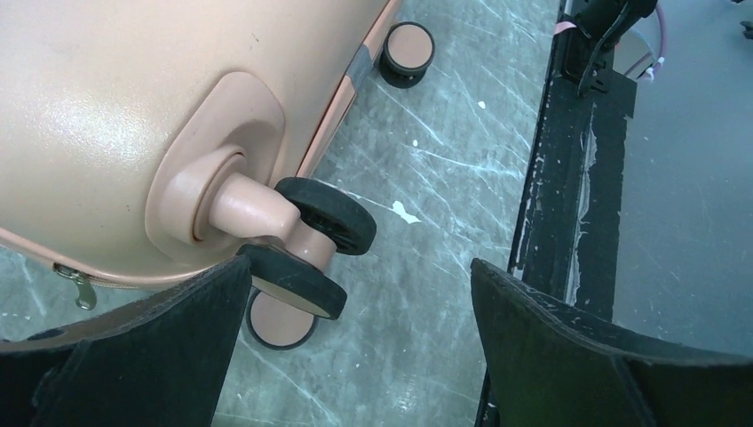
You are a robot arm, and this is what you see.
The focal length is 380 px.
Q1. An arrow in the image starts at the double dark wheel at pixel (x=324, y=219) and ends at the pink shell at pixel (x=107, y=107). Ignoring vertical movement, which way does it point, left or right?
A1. left

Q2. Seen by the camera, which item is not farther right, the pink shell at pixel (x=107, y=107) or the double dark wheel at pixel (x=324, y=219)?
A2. the pink shell

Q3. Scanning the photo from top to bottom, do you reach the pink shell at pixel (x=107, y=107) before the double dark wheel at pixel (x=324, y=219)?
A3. yes

